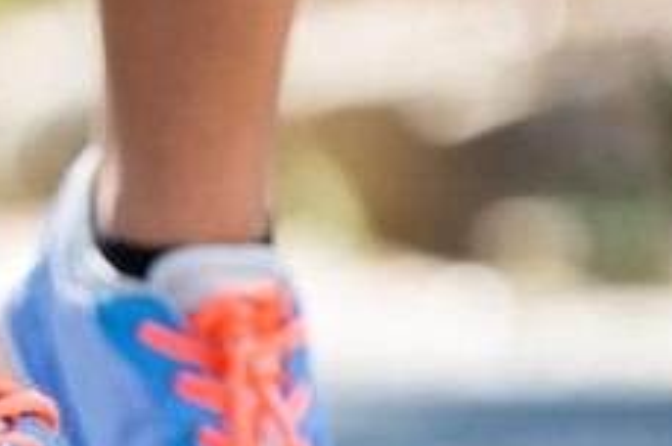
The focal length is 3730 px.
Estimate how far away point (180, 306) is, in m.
1.255
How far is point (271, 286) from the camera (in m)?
1.246
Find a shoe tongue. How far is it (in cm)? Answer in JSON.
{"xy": [212, 271], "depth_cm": 124.9}
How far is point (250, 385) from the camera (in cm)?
123.9
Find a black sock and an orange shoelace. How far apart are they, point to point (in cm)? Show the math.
Black sock: at (136, 250), depth ≈ 127.5 cm
Orange shoelace: at (250, 418), depth ≈ 123.5 cm
Difference across the image ≈ 6.9 cm
Depth difference = 127.5 − 123.5 = 4.0 cm
Distance = √(difference across the image² + depth difference²) = √(6.9² + 4.0²) = 8.0 cm
